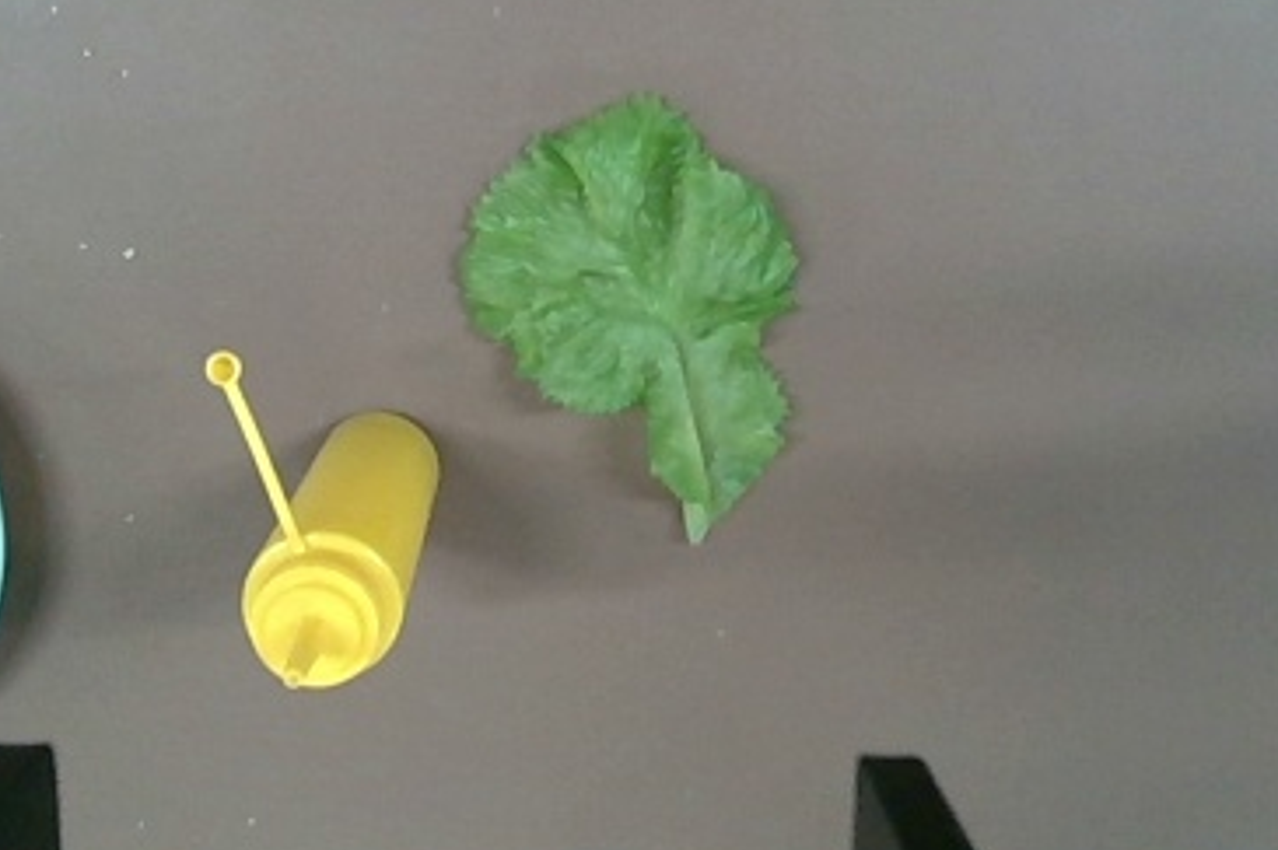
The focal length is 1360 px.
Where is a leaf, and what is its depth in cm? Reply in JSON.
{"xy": [631, 267], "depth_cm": 51.6}
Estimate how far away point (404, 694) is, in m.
0.556
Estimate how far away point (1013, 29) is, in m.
0.509
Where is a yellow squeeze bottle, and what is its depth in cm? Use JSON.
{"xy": [334, 568], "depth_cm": 39.4}
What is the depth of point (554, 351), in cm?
51.2
